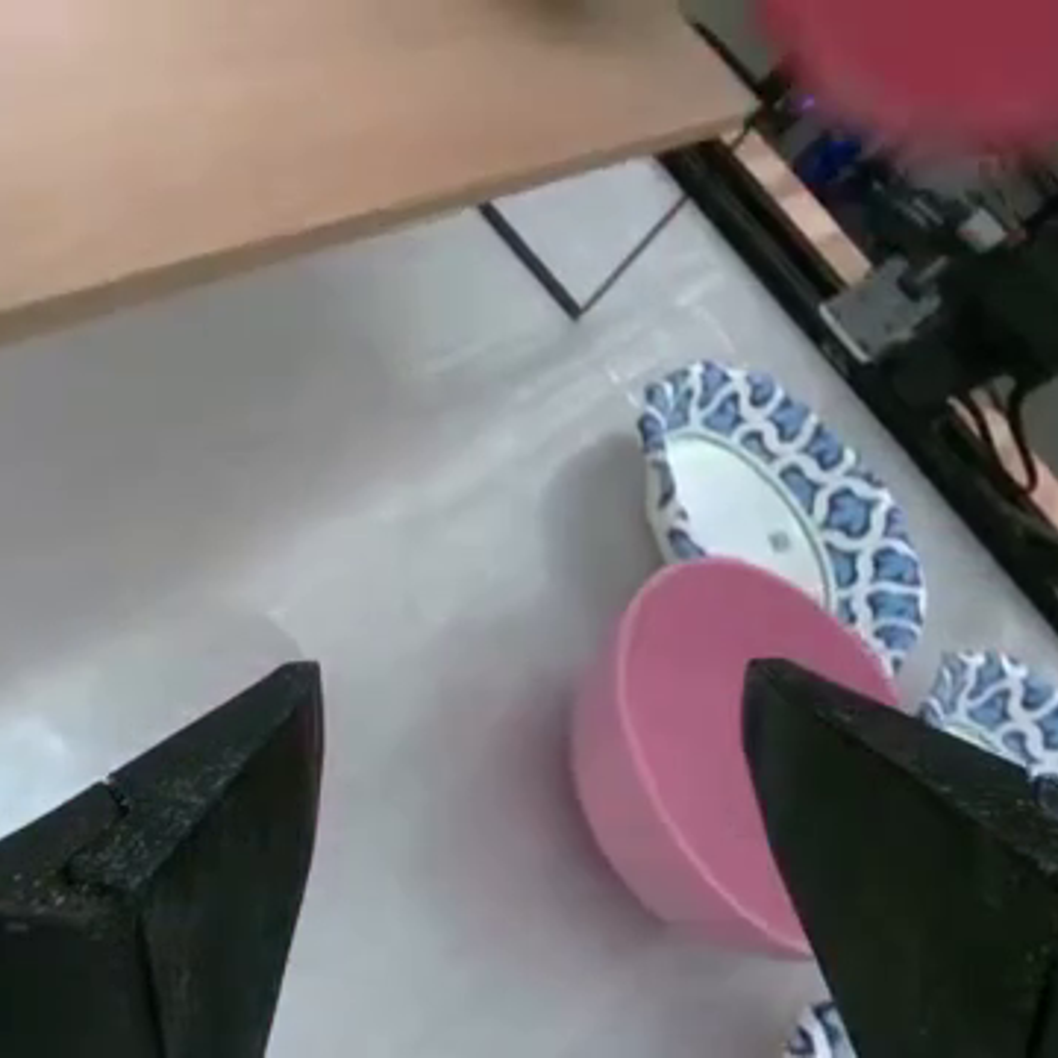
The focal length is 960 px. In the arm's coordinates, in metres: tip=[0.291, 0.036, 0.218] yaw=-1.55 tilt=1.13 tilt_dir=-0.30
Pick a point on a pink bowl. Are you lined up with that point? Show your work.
Pink bowl: pixel (715, 615)
Going straight down, the gripper lands at: (40, 1043)
Gap right in the picture ≈ 0.203 m
Gap up in the picture ≈ 0.166 m
Picture right, in the arm's axes = (cos(yaw), sin(yaw)) = (cos(-1.55), sin(-1.55)) = (0.021, -1.000)
Picture up, in the arm's axes = (-sin(yaw), cos(yaw)) = (1.000, 0.021)
Move = gap right · picture right + gap up · picture up = 0.203 · (0.021, -1.000) + 0.166 · (1.000, 0.021) = (0.170, -0.200) m
Goal = tip + move = (0.291, 0.036) + (0.170, -0.200) = (0.461, -0.164) m
Length of the move = √(0.170² + (-0.200)²) = 0.262 m
Lined up (within 0.02 m)? 0.262 ≥ 0.02, so no
